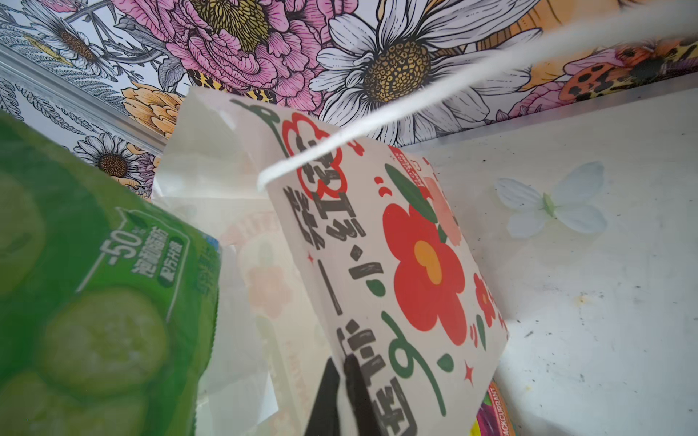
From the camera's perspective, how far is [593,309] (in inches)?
9.62

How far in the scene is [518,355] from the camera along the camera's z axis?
267 mm

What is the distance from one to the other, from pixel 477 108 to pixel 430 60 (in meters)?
0.110

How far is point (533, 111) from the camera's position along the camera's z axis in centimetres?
35.6

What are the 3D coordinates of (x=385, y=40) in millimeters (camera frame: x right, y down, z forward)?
(55, -223, 304)

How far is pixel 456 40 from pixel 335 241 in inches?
12.27

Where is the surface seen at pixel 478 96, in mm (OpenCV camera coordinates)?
(196, -181, 349)

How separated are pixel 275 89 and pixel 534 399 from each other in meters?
0.523

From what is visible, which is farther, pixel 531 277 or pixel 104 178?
pixel 531 277

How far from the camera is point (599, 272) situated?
250 millimetres

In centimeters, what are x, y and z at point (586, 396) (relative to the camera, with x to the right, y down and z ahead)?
(23.1, 14.4, 22.8)

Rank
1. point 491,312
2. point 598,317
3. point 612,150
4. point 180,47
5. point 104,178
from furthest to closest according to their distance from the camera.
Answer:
point 180,47 > point 612,150 > point 598,317 > point 491,312 > point 104,178

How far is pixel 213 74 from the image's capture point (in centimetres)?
41.6

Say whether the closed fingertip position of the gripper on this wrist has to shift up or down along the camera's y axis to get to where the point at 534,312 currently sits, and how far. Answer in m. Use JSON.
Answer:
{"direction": "down", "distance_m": 0.034}

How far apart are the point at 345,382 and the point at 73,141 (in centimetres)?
80.5

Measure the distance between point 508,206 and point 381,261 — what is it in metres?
0.279

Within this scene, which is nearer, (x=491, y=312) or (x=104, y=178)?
(x=104, y=178)

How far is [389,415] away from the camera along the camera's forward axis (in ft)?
0.301

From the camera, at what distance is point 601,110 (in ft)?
0.963

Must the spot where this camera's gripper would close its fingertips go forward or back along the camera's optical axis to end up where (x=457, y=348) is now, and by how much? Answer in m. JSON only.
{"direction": "forward", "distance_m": 0.052}

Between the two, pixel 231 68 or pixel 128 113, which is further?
pixel 128 113

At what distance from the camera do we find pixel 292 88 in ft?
1.333

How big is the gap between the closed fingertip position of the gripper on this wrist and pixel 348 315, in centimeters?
2.0

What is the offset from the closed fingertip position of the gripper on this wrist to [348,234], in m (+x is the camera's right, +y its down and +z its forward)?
(0.004, -0.049, 0.025)

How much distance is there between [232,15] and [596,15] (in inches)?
16.01

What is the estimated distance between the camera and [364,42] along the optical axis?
12.34 inches

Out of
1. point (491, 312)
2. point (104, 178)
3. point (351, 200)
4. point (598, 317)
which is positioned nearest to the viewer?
point (104, 178)
